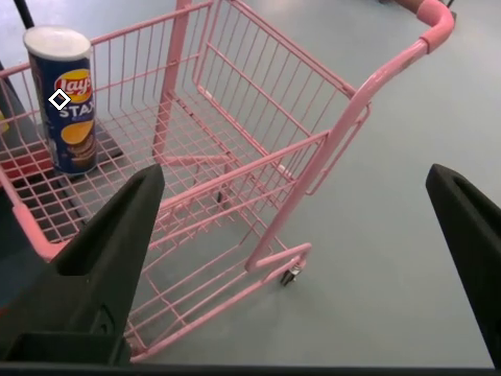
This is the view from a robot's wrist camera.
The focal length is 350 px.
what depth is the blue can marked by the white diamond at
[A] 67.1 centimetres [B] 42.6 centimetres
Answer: [B] 42.6 centimetres
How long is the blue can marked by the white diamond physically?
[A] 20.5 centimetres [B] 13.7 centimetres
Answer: [A] 20.5 centimetres
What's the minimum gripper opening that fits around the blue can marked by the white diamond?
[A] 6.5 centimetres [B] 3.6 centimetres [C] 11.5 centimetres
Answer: [A] 6.5 centimetres
